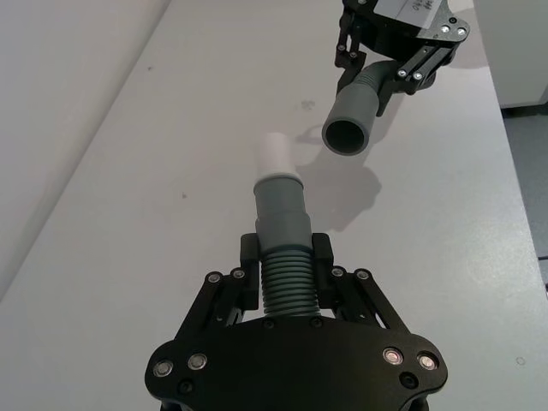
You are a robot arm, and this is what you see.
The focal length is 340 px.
[request] what is distance of point (506, 89) to the camera
[reply] About 44.7 inches.
[request] How far would I have to move to get from point (506, 89) to the spigot seen at (276, 154) in a straight line?
[reply] Close to 51.3 inches.
[request] What's the depth to the spigot seen at (276, 154)?
[reply] Maybe 6.8 inches.
[request] How far does the camera sit from point (335, 79)?
[reply] It's roughly 16.3 inches from the lens.
[request] Say the depth of point (26, 20).
[reply] Somewhere near 13.0 inches.
[request] What's the spatial distance between point (335, 79) and point (182, 227)?
[reply] roughly 10.1 inches
[request] Depth reading at point (350, 188)?
[reply] 12.9 inches.
